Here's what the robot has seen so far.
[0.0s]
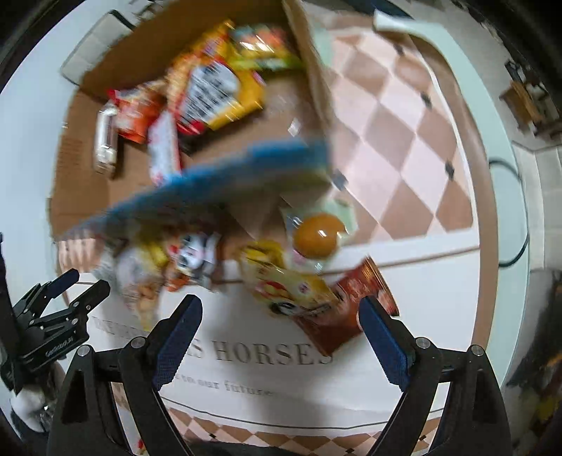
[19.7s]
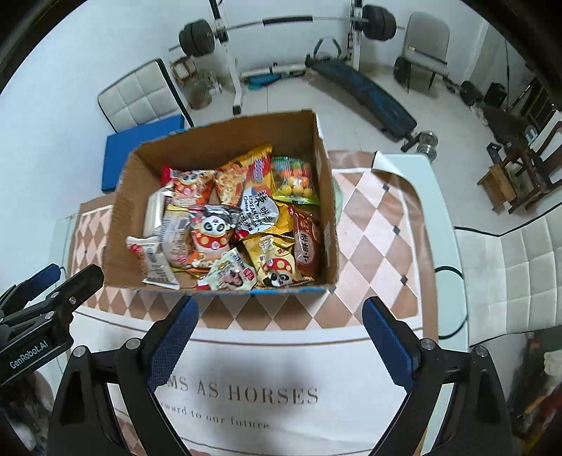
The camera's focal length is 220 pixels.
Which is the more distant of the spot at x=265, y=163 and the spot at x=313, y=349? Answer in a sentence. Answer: Ranking the spot at x=265, y=163 and the spot at x=313, y=349 by depth, the farther comes out as the spot at x=265, y=163.
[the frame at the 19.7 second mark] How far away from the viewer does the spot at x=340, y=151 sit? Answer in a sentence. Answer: The distance from the camera to the spot at x=340, y=151 is 36.9cm.
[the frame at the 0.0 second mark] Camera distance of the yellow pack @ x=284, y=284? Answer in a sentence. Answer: The camera is separated from the yellow pack @ x=284, y=284 by 16.8cm.
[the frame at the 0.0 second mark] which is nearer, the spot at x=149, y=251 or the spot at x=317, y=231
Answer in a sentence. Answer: Between the spot at x=317, y=231 and the spot at x=149, y=251, the nearer to the camera turns out to be the spot at x=317, y=231.
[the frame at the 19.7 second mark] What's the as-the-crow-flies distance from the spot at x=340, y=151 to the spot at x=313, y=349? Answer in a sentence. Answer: The spot at x=313, y=349 lies at a distance from the spot at x=340, y=151 of about 33.6cm.
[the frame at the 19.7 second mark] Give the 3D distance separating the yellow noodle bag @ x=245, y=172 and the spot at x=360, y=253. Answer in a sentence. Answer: distance from the yellow noodle bag @ x=245, y=172 to the spot at x=360, y=253 is roughly 21.6cm
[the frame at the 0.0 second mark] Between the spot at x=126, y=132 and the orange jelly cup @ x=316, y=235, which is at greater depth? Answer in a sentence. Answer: Comparing the spot at x=126, y=132 with the orange jelly cup @ x=316, y=235, the object at greater depth is the spot at x=126, y=132.
